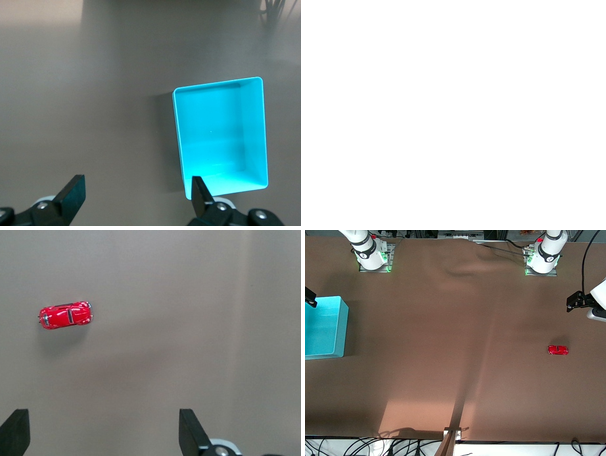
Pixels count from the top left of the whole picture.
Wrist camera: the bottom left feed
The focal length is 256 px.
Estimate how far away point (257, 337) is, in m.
0.57
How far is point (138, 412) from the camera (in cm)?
60.5
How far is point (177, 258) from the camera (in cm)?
53.5
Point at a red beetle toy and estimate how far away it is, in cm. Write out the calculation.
Location: (65, 315)
Edge pixels: (38, 320), (91, 311)
Apparent size = √((91 − 38)² + (320 − 311)²) = 54 px
Real size ≈ 10.6 cm
Depth = focal length × real size ÷ apparent size = 256 × 10.6 ÷ 54 = 50.3 cm
